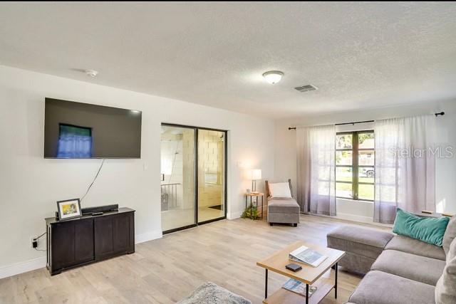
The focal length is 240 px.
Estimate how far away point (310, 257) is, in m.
2.404
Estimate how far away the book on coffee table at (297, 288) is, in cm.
242.6
